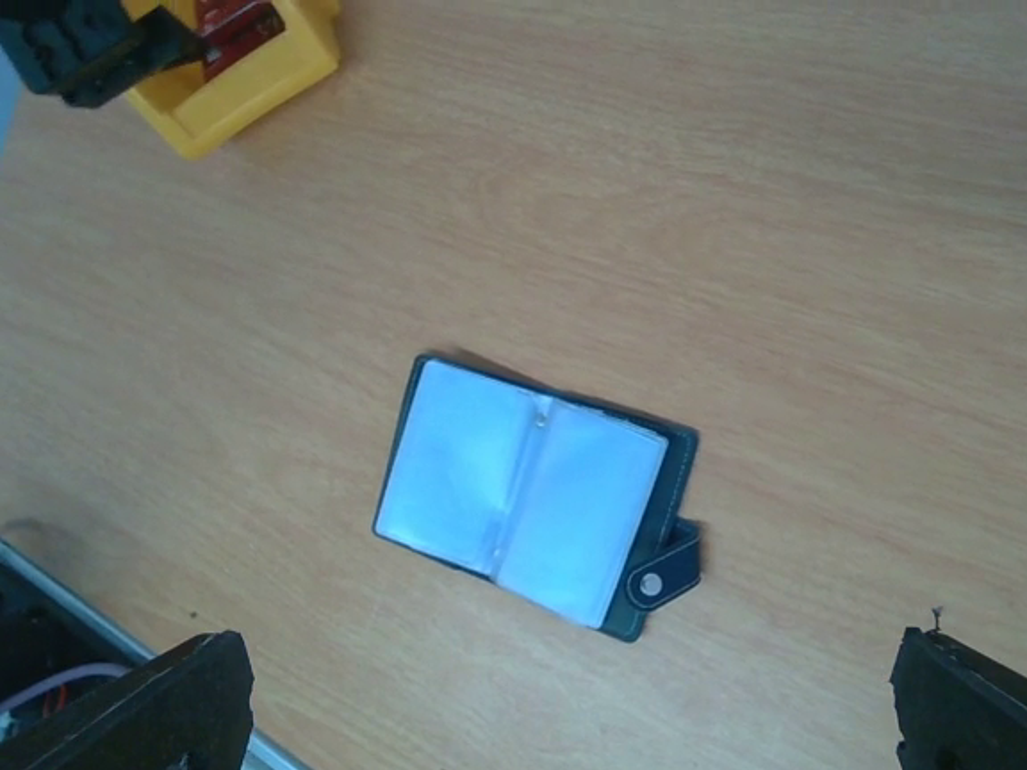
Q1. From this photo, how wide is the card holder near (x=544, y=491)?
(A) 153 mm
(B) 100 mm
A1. (B)

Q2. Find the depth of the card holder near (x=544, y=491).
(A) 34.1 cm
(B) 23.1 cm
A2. (A)

